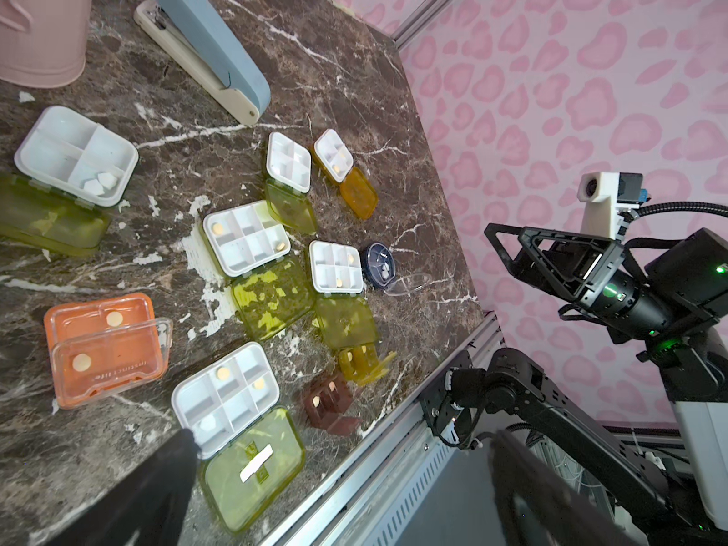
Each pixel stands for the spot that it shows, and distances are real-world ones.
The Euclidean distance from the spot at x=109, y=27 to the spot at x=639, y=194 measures 581 mm.
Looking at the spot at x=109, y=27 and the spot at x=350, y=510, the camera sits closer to the spot at x=109, y=27.
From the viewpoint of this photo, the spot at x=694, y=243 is 336 mm away.
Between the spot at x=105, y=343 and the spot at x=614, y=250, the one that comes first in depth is the spot at x=105, y=343.
